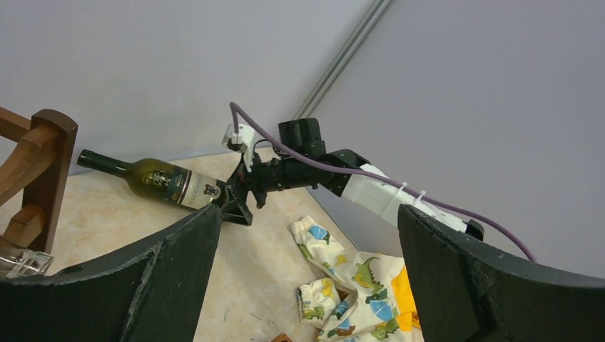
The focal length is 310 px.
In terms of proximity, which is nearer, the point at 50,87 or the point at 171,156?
the point at 50,87

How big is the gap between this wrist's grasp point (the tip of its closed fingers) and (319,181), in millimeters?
350

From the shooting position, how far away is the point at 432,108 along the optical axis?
0.742 meters

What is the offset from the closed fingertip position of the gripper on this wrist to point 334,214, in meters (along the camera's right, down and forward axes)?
(0.081, 0.114, 0.792)

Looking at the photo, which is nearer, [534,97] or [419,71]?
[534,97]

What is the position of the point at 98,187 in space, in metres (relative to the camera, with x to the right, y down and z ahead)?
(-0.368, 0.030, 0.539)

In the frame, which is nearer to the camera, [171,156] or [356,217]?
[171,156]

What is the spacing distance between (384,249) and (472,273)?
0.828m

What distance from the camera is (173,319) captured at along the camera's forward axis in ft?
0.323

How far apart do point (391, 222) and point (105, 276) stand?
429 mm

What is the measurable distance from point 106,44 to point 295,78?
44.4 centimetres

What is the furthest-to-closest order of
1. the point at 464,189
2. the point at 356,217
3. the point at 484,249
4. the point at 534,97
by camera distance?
the point at 356,217 → the point at 464,189 → the point at 534,97 → the point at 484,249

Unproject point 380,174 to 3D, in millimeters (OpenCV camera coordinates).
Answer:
(116, 5, 491)

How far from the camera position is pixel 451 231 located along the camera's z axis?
10.7 cm

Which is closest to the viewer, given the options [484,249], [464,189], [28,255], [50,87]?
[484,249]

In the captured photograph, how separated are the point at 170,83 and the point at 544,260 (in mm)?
842

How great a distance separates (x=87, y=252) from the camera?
457 mm

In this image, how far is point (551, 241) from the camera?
650 millimetres

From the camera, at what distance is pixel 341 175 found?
1.589ft

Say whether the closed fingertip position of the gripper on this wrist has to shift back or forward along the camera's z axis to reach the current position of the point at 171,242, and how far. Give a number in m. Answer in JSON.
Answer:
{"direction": "back", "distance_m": 0.052}

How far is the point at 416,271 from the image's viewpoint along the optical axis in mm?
123

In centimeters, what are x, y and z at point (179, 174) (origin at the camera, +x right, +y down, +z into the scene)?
(-23.6, 0.7, 56.7)

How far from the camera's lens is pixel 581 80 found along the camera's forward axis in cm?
58.1

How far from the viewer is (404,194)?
18.07 inches

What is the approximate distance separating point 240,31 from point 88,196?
38.8cm

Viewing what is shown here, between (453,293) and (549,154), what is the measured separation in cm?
70.7

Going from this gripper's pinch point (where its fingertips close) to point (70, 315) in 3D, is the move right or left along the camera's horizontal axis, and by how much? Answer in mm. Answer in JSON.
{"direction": "left", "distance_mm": 44}
